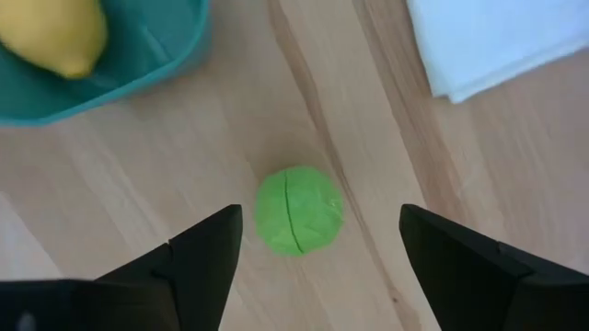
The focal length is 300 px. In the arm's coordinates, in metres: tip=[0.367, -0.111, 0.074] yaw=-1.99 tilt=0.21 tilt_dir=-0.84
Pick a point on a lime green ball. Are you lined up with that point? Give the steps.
Lime green ball: pixel (299, 203)
Spot straight below the gripper: (309, 191)
Error right in the picture ≈ -0.005 m
Error up in the picture ≈ -0.006 m
Picture right, in the arm's axes = (cos(yaw), sin(yaw)) = (cos(-1.99), sin(-1.99)) = (-0.407, -0.913)
Picture up, in the arm's axes = (-sin(yaw), cos(yaw)) = (0.913, -0.407)
Move = error right × picture right + error up × picture up = -0.005 × (-0.407, -0.913) + (-0.006) × (0.913, -0.407) = (-0.003, 0.007) m
Target = tip + move = (0.367, -0.111) + (-0.003, 0.007) = (0.364, -0.104) m
Distance to move = √((-0.003)² + 0.007²) = 0.008 m
Lined up (within 0.02 m)? 0.008 < 0.02, so yes
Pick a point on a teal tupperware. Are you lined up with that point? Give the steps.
Teal tupperware: pixel (158, 45)
Spot straight below the gripper: (309, 191)
Error right in the picture ≈ -0.080 m
Error up in the picture ≈ 0.079 m
Picture right, in the arm's axes = (cos(yaw), sin(yaw)) = (cos(-1.99), sin(-1.99)) = (-0.407, -0.913)
Picture up, in the arm's axes = (-sin(yaw), cos(yaw)) = (0.913, -0.407)
Move = error right × picture right + error up × picture up = -0.080 × (-0.407, -0.913) + 0.079 × (0.913, -0.407) = (0.105, 0.041) m
Target = tip + move = (0.367, -0.111) + (0.105, 0.041) = (0.472, -0.070) m
Distance to move = √(0.105² + 0.041²) = 0.113 m
Lined up (within 0.02 m)? 0.113 ≥ 0.02, so no
